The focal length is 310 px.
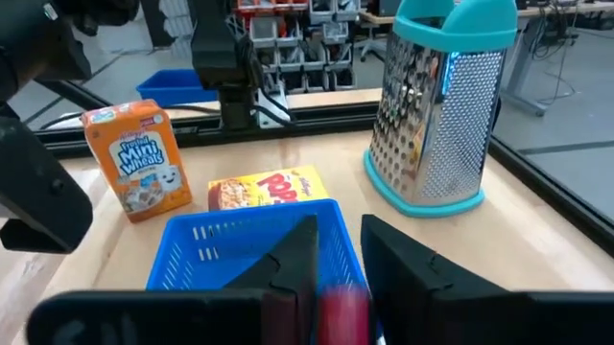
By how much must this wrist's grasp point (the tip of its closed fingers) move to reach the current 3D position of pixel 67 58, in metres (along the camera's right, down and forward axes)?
(-0.156, -0.088, 0.075)

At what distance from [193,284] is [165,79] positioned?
221.6 cm

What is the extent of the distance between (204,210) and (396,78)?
10.56 inches

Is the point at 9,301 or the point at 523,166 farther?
the point at 523,166

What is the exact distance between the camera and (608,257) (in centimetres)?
29.5

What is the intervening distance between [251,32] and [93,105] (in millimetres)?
1666

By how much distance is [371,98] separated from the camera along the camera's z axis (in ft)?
1.998

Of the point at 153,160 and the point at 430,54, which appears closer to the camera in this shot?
the point at 430,54

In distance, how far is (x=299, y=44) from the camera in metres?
1.953

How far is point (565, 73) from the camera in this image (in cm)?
326.3

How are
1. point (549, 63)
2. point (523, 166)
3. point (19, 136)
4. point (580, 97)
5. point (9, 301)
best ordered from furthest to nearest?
point (549, 63), point (580, 97), point (523, 166), point (9, 301), point (19, 136)

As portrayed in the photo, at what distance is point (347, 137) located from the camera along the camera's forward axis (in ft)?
1.657

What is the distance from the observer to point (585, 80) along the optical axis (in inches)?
120.51

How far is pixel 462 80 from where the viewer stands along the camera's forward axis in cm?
27.6

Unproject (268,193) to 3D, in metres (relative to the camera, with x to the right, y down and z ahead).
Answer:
(-0.042, 0.020, 0.323)

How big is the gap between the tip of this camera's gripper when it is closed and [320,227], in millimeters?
188

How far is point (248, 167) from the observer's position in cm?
44.2

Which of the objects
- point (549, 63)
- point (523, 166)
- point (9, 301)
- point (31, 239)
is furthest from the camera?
point (549, 63)

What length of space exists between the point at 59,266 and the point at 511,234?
46.3cm

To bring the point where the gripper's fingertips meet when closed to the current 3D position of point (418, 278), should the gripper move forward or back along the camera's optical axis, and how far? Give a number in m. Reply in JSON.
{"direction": "back", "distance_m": 0.047}

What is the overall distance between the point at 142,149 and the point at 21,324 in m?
0.177

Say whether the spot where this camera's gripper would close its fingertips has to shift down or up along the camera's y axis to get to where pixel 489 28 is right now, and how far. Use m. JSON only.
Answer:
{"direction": "up", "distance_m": 0.139}

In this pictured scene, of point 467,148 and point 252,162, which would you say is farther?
point 252,162

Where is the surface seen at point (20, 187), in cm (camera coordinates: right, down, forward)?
(-8.2, 0.4, 8.7)

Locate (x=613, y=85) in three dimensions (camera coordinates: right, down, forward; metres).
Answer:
(2.901, -0.839, 2.913)

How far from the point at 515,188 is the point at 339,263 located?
27.2 cm

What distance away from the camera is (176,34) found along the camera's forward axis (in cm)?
229.4
